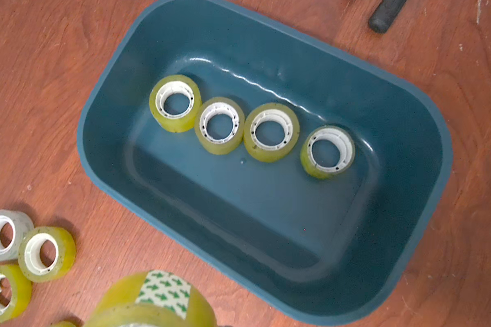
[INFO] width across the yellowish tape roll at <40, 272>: 2.0 in.
